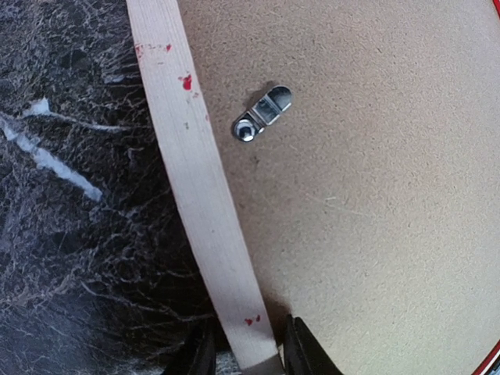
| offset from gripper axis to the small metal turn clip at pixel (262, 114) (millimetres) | 4 right, 74 up |
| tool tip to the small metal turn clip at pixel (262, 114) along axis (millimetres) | 30 |
